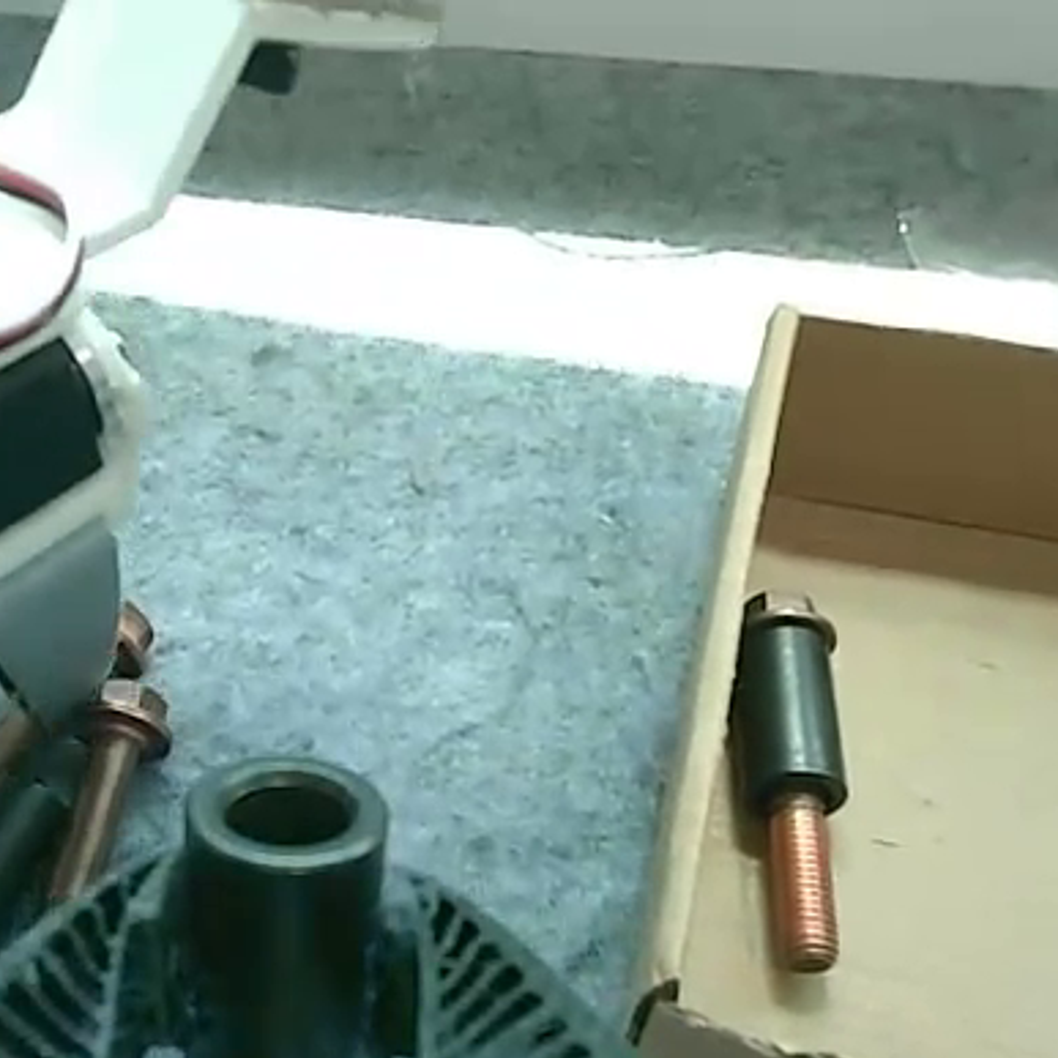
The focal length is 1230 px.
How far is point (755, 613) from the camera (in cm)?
24.1
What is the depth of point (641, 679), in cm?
25.5
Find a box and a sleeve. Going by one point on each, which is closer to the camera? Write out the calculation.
Box: pixel (701, 818), depth ≈ 17.5 cm
Sleeve: pixel (280, 982), depth ≈ 11.3 cm
Depths: 11.3 < 17.5
Answer: sleeve
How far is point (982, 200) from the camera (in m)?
0.354
